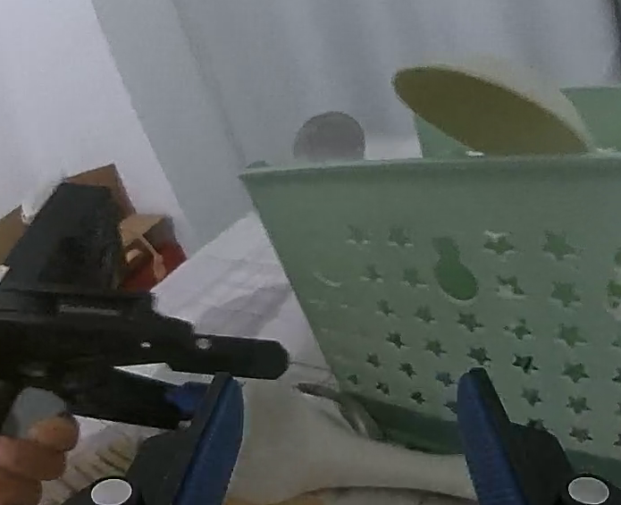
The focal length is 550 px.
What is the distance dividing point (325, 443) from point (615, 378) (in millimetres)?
134

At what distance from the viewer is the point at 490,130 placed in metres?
0.131

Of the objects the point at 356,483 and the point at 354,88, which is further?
the point at 354,88

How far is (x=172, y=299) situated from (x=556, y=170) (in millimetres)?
413

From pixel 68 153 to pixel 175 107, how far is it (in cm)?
40.3

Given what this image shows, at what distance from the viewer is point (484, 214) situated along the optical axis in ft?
0.470

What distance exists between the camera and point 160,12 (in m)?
1.236

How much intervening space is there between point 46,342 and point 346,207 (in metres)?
0.140

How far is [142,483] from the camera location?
3.23 inches

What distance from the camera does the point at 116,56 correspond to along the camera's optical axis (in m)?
1.178

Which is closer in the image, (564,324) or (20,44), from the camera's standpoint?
(564,324)

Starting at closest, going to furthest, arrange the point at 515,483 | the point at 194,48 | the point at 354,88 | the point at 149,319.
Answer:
the point at 515,483
the point at 149,319
the point at 354,88
the point at 194,48

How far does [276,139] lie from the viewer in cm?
131.7

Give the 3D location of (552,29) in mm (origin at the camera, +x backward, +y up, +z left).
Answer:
(-832, 385, -410)

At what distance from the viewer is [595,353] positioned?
143 millimetres

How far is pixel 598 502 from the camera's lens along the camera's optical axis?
6.8 centimetres

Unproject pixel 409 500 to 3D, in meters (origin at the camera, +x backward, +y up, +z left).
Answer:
(-0.213, -0.103, -0.041)

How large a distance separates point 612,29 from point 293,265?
0.846m

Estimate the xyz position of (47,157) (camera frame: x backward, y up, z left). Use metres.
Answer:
(-1.537, 0.288, 0.800)

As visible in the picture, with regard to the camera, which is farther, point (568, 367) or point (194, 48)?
point (194, 48)

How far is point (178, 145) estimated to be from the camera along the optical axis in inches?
51.69

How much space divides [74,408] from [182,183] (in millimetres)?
1119

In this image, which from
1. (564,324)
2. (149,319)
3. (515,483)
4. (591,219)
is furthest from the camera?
(149,319)
